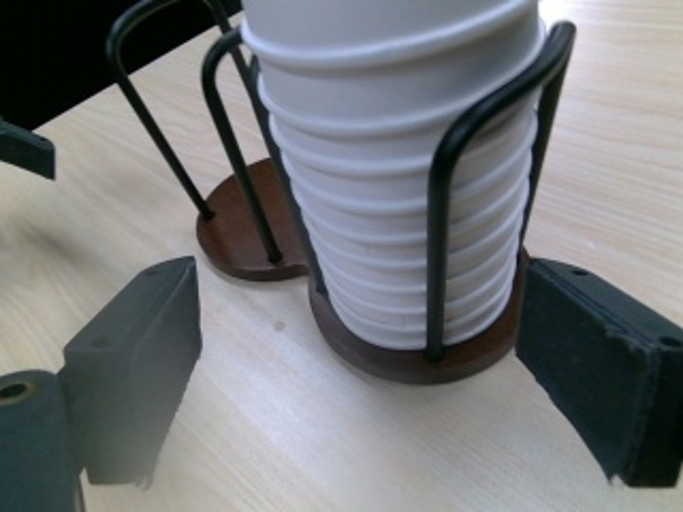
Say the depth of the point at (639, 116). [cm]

approx. 29.8 centimeters

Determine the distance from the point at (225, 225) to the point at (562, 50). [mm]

approx. 207 millimeters

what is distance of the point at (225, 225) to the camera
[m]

approx. 0.281 meters

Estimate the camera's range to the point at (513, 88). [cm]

approx. 11.4 centimeters

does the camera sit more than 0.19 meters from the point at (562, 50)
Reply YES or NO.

NO

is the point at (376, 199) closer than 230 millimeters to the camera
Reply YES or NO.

YES

